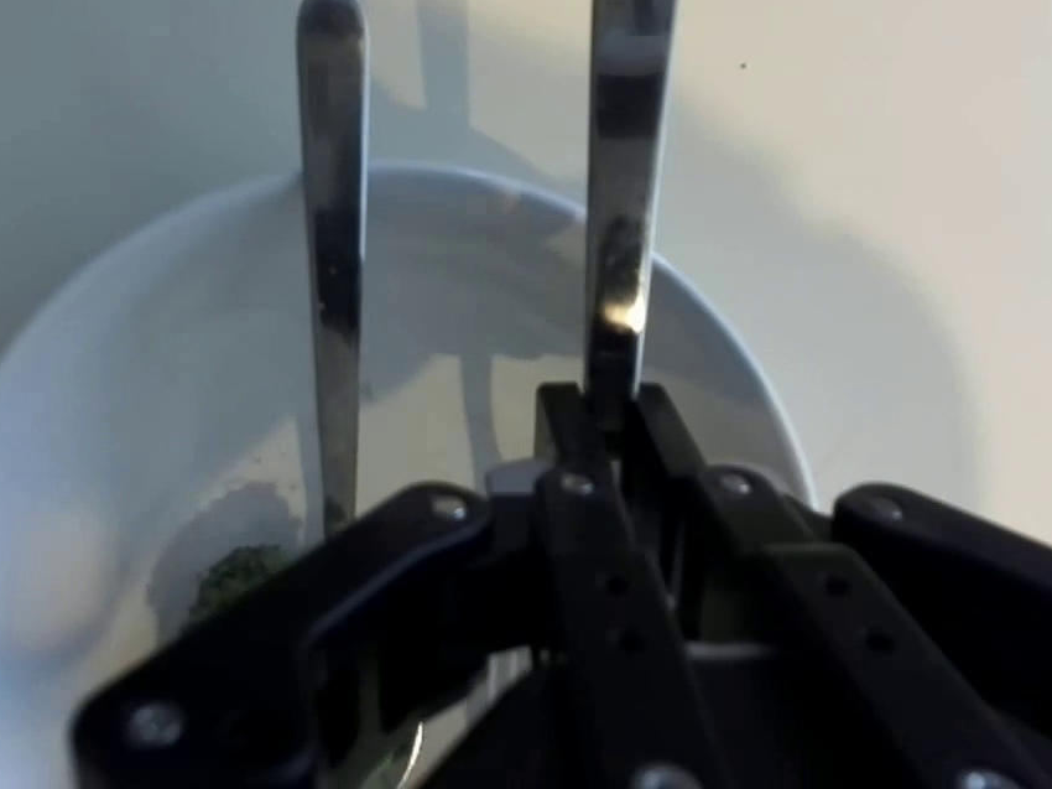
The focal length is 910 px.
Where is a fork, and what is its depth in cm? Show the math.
Position in the image: (626, 157)
Edge pixels: (589, 167), (659, 174)
Size in pixels = √((659 − 589)² + (174 − 167)²) = 70 px
True size ≈ 1.2 cm
Depth = focal length × true size / size in pixels = 910 × 1.2 / 70 = 15.6 cm
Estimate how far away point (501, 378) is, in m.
0.23
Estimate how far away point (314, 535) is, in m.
0.22
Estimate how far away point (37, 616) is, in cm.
19.9
